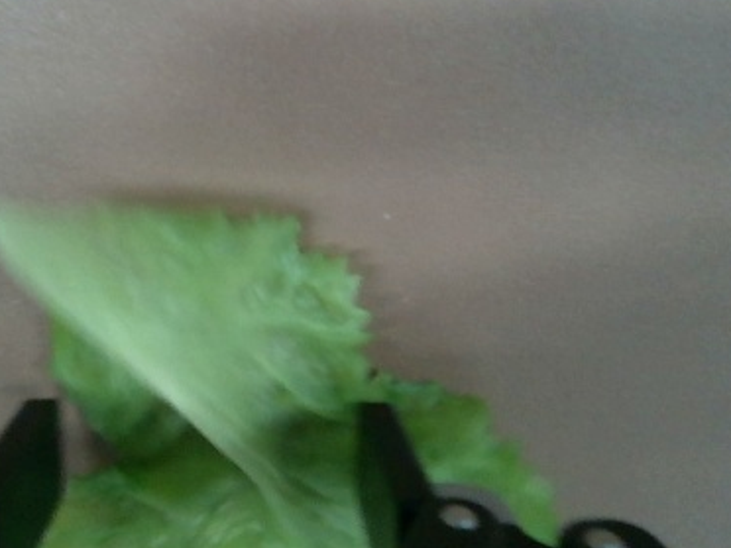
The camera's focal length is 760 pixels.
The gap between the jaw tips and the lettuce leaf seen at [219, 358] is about 3.6 cm.
